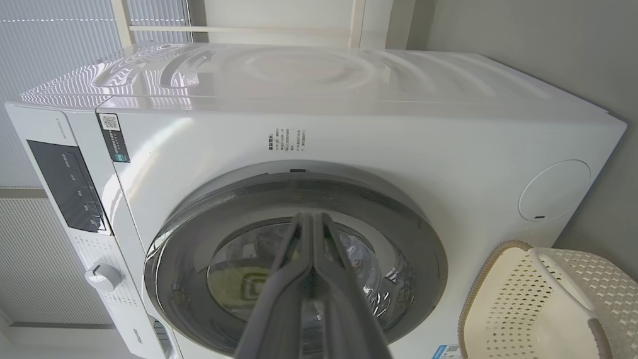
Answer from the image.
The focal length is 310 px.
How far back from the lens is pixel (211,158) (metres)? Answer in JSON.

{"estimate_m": 0.366}

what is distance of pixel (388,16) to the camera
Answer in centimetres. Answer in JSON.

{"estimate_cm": 105.9}

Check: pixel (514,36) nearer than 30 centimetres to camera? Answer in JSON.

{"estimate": false}

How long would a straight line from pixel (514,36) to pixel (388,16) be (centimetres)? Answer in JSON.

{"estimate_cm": 55.6}

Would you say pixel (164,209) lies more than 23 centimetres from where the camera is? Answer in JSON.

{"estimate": true}

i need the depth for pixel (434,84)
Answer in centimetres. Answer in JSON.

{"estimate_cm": 44.8}

